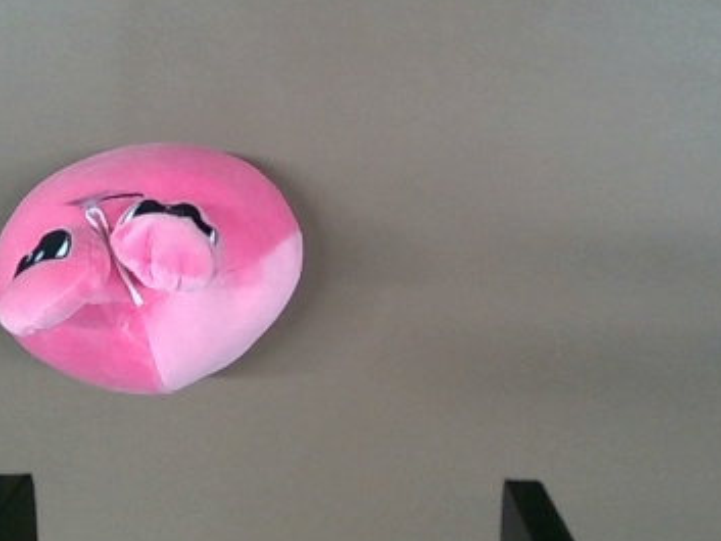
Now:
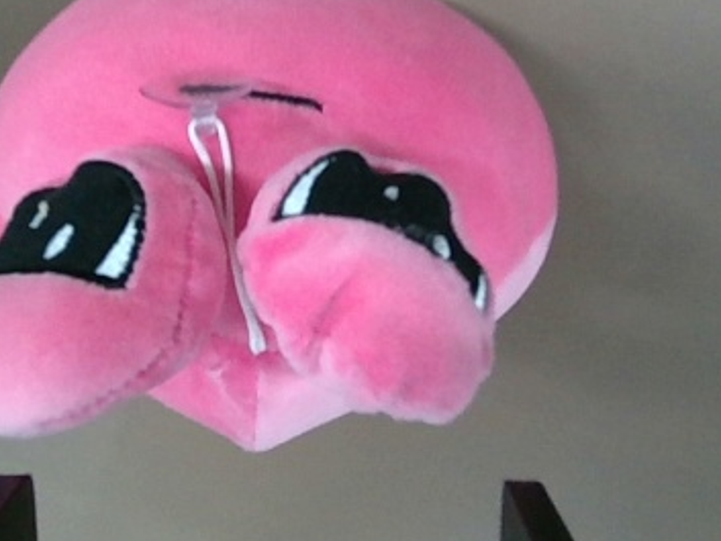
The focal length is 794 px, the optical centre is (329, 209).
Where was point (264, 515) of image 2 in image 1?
[221, 522]
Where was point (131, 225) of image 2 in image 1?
[66, 242]
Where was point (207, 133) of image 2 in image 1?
[94, 214]
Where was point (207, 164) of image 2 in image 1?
[95, 222]
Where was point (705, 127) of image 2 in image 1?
[380, 177]
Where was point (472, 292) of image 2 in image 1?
[206, 235]
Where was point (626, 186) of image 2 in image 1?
[354, 222]
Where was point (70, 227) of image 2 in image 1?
[42, 251]
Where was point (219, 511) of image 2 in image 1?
[190, 529]
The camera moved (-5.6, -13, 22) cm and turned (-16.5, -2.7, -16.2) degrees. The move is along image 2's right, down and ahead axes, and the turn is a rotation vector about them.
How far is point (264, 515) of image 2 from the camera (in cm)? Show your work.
Same point in image 1: (221, 522)
Lens distortion: small
Without the rotation = (221, 522) rotated by (16.5, 2.7, 16.2) degrees = (218, 247)
Parallax in y = 247 - 515 = -268 px
Pixels from centre = 247 - 209 = 38 px
Depth = (focal length · move down - pixels from centre · move ahead) / parallax = (794 · (-13) - 38 · 22) / (-268) = (-10322 - 836) / (-268) = -11158 / (-268) = 41.6 cm
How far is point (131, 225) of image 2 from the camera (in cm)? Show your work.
Same point in image 1: (66, 242)
Lens distortion: small
Without the rotation = (66, 242) rotated by (16.5, 2.7, 16.2) degrees = (130, -60)
Parallax in y = -60 - 225 = -285 px
Pixels from centre = -60 - 209 = -269 px
Depth = (focal length · move down - pixels from centre · move ahead) / parallax = (794 · (-13) - (-269) · 22) / (-285) = (-10322 - (-5918)) / (-285) = -4404 / (-285) = 15.5 cm
